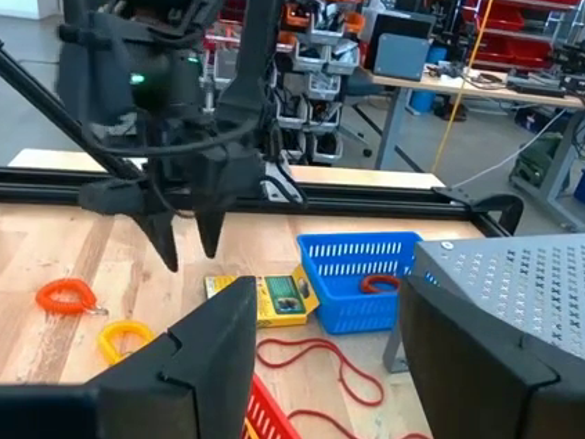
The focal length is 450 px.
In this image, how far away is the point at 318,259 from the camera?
0.514 meters

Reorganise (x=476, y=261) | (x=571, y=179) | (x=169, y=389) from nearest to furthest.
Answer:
1. (x=169, y=389)
2. (x=476, y=261)
3. (x=571, y=179)

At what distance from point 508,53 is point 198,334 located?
4.178 m

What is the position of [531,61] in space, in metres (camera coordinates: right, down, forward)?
(1.909, -1.261, 3.582)

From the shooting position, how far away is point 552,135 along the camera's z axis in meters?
2.851

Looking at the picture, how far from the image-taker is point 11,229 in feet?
1.731

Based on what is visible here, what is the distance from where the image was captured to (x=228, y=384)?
2.94 inches

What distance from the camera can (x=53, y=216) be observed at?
22.21 inches

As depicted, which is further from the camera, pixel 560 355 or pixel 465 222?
pixel 465 222

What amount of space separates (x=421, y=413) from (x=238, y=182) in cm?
25.0

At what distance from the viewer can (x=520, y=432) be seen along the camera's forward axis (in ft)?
0.199

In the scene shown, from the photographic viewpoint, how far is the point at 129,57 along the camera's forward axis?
0.310 m

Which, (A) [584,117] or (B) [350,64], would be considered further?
(A) [584,117]

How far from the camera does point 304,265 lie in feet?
1.596

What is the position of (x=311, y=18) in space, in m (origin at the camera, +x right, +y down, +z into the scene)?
(0.086, -0.900, 1.996)

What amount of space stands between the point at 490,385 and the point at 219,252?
496 mm

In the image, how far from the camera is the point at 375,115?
12.426 ft

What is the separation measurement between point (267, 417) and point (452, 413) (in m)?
0.243

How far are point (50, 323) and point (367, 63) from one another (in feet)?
6.534

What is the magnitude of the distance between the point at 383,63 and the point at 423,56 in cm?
18.9

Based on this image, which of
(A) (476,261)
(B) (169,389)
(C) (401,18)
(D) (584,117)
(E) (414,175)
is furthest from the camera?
(D) (584,117)

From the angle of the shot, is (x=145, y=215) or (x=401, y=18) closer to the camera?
(x=145, y=215)

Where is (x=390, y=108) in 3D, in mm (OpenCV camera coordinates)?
(570, -645, 2614)
